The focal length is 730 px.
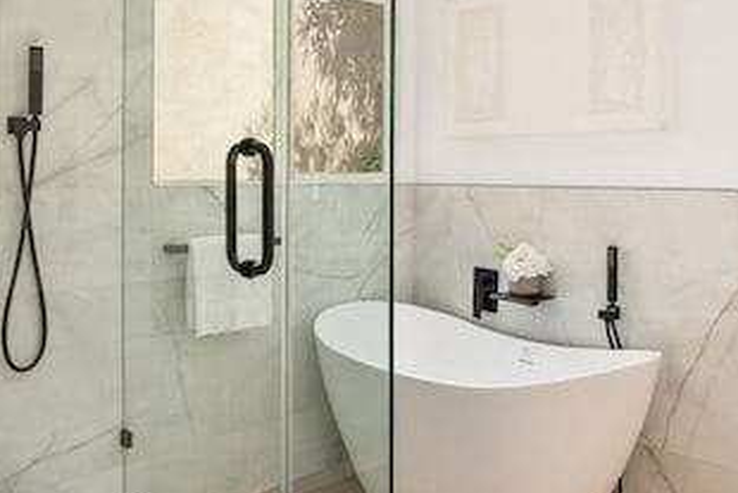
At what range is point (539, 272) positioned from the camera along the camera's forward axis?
2.89 metres

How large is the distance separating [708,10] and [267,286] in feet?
5.88

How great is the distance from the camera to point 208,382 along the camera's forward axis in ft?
6.96

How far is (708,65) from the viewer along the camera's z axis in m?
2.42

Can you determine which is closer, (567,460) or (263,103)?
(263,103)

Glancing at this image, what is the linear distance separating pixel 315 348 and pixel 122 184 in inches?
36.4

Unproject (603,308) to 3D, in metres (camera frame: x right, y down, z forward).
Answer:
(0.90, 0.23, 2.76)

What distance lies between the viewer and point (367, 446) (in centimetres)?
171

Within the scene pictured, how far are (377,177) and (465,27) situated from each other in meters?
1.85

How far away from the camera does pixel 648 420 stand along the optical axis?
8.66 ft

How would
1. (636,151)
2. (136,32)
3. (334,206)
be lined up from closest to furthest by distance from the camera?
(334,206), (136,32), (636,151)

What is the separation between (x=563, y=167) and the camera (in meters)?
2.90

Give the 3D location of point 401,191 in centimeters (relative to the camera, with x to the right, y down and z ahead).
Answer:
(17, -28, 369)

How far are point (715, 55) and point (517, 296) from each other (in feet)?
3.88

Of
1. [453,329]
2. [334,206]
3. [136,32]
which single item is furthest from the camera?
[453,329]

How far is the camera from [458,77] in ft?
10.8

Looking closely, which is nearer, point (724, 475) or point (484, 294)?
point (724, 475)

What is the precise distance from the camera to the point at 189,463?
2228mm

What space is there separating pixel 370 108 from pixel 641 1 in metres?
1.45

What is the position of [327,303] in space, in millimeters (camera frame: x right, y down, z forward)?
(-87, 125, 1713)

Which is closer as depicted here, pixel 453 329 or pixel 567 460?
pixel 567 460

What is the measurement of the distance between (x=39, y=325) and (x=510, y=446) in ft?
4.65

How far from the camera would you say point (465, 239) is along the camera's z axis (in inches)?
132
